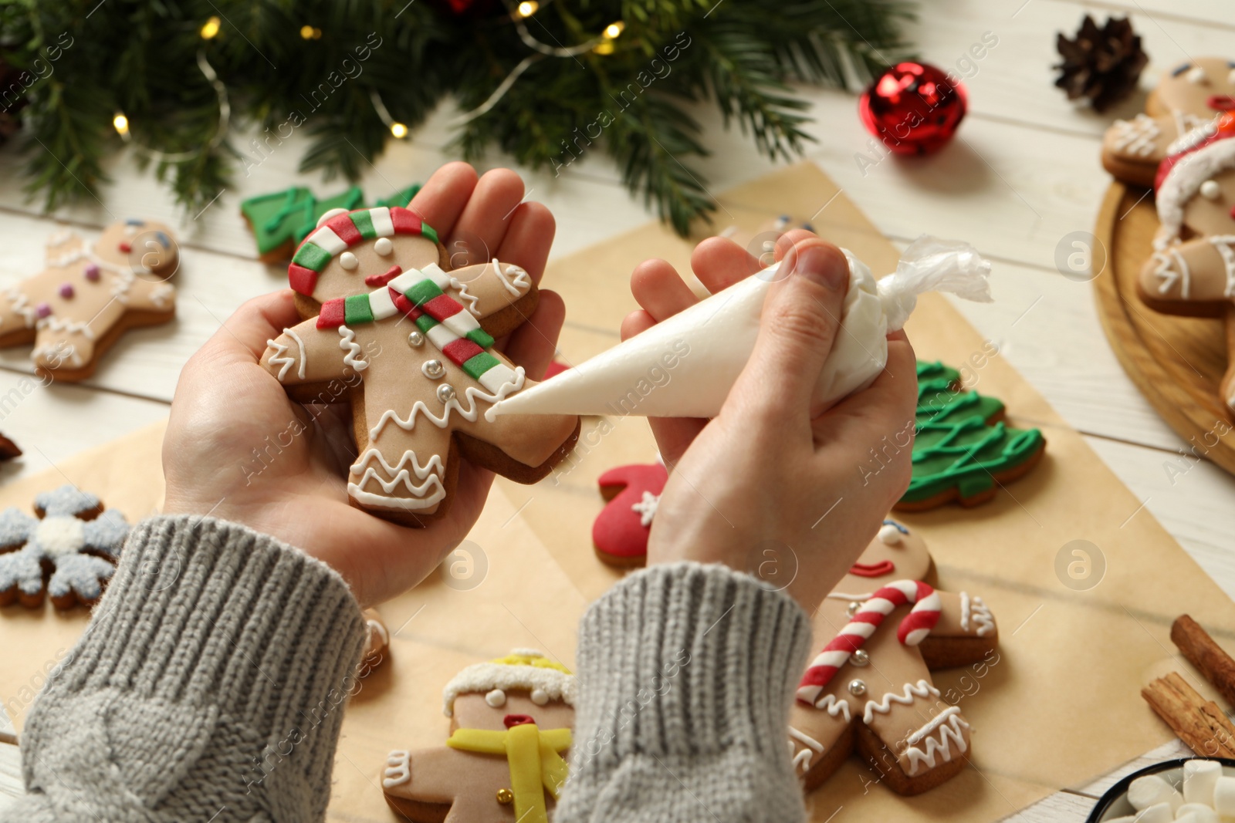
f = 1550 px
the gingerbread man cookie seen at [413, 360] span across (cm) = 9.8
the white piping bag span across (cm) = 5.4
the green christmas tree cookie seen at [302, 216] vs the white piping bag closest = white piping bag
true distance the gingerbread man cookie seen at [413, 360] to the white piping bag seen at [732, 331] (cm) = 12.2
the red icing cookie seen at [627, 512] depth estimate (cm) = 65.3
